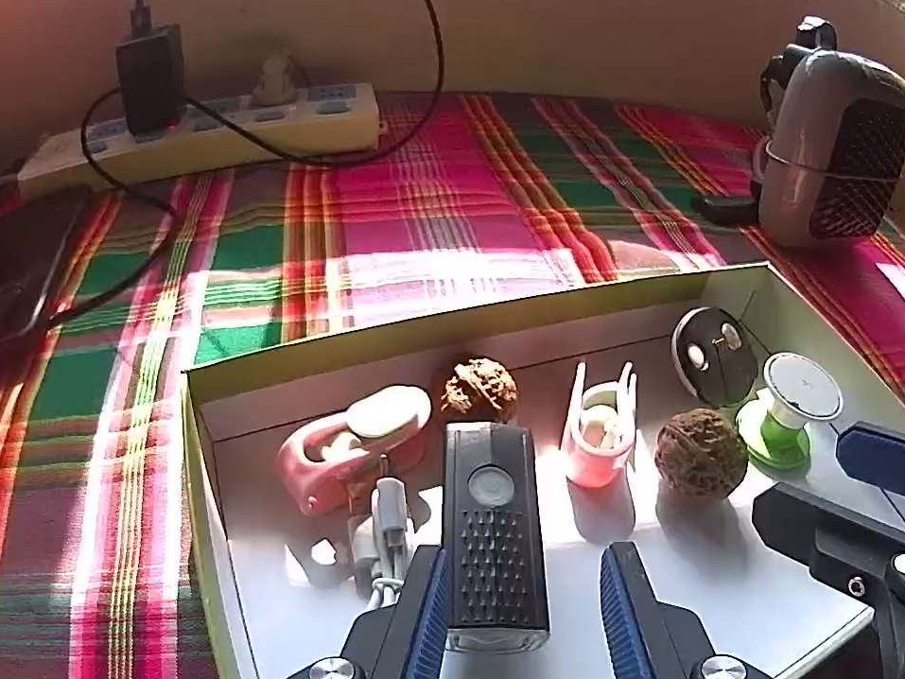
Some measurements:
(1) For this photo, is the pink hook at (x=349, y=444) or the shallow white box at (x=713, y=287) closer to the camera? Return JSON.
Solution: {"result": "pink hook"}
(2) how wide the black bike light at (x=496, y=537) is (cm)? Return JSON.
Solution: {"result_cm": 2.6}
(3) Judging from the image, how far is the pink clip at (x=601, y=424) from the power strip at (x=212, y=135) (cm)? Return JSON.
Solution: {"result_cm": 29.9}
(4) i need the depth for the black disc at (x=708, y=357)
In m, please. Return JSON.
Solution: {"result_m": 0.218}
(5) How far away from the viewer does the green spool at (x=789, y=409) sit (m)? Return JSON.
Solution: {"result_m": 0.190}
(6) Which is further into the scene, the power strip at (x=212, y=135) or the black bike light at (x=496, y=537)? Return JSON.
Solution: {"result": "power strip"}
